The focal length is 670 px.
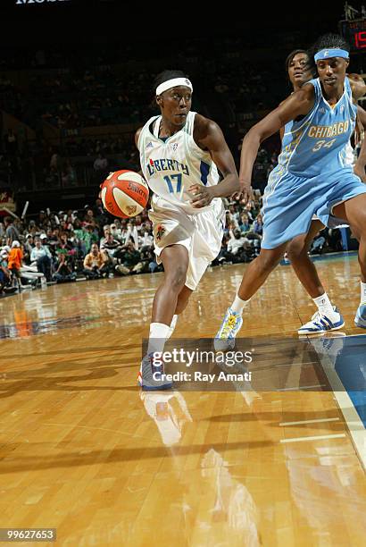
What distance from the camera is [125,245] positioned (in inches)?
675

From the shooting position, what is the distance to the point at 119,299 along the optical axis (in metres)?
9.54

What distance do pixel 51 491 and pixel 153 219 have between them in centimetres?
228

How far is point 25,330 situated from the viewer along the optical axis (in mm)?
6855

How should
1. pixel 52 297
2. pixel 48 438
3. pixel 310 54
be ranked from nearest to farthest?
pixel 48 438 → pixel 310 54 → pixel 52 297

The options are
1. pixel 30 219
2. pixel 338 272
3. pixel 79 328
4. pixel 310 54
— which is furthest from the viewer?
pixel 30 219

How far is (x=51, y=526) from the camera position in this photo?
1729 millimetres

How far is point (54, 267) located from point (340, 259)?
754 centimetres

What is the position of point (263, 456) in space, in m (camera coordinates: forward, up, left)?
(2.15, -0.58, -0.26)

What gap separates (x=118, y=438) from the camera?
2.56m

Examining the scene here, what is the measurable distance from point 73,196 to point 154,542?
20232 mm

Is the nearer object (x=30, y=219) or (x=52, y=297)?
(x=52, y=297)

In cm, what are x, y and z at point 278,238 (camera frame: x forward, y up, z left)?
(438, 23, -62)

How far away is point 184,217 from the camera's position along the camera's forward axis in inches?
158

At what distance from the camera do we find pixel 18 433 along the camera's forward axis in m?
2.79

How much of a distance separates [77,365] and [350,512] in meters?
3.03

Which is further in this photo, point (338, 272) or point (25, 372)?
point (338, 272)

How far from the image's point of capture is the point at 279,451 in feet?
7.15

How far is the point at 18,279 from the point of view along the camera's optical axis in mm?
15812

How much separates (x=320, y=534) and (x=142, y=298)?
25.4 ft

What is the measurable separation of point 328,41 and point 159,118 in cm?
116

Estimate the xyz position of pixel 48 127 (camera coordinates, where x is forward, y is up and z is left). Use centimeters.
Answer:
(2456, 532, 490)

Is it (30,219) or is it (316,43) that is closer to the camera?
(316,43)
